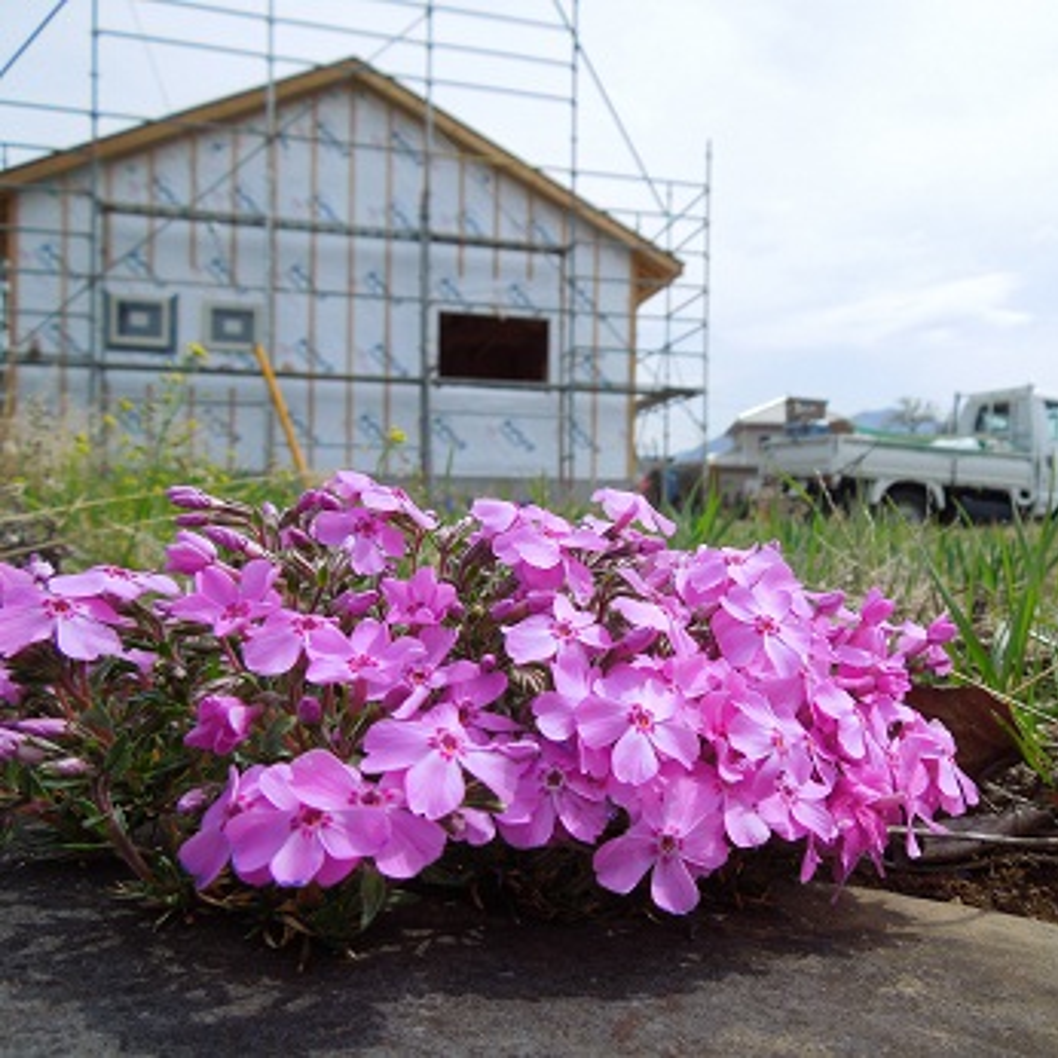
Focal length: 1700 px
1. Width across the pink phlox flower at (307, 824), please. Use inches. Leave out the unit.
0.8
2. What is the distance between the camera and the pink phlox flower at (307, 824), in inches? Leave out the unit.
8.9
